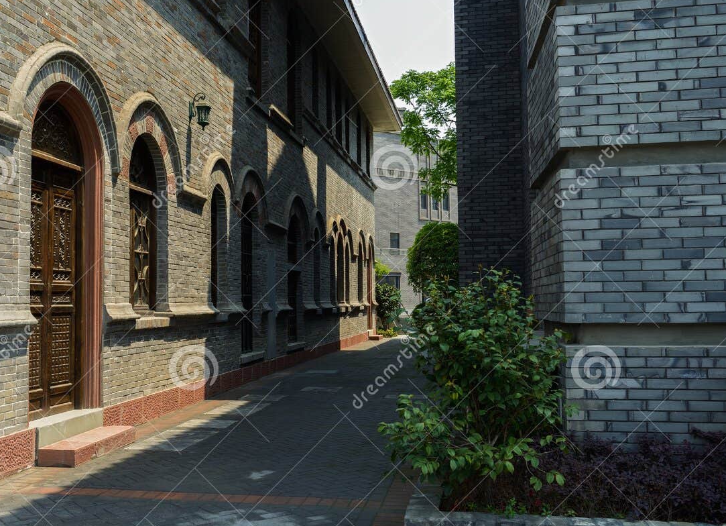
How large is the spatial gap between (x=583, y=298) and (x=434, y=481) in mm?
1876

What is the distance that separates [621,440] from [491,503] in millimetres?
1139

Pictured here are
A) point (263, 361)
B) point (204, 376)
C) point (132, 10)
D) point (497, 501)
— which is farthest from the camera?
point (263, 361)

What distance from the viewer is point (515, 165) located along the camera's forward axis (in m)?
13.0

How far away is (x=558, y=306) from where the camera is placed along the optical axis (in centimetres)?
589

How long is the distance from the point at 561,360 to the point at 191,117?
8204 millimetres

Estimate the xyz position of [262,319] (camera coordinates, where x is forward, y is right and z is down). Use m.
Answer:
(16.07, -2.13, 1.18)

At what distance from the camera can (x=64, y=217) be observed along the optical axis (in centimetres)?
850

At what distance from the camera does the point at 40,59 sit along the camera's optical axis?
24.9 ft

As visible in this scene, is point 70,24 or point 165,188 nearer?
point 70,24

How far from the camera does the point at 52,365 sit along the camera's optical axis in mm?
8220

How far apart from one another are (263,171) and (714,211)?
37.6 ft

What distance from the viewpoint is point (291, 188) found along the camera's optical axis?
18490 millimetres

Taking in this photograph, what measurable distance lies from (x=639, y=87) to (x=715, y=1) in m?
0.78

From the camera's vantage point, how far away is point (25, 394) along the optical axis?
24.0 feet

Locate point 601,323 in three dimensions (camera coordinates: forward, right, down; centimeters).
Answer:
(564, 169, 44)

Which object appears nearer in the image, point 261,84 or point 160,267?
point 160,267

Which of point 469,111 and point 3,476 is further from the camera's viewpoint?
point 469,111

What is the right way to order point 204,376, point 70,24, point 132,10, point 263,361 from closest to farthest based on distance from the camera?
point 70,24 → point 132,10 → point 204,376 → point 263,361

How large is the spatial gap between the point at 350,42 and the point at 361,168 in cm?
804

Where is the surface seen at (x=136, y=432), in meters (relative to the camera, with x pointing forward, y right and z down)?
(9.48, -2.87, 2.15)

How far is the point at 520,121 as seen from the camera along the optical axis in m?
13.0

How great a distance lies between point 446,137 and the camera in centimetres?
2669
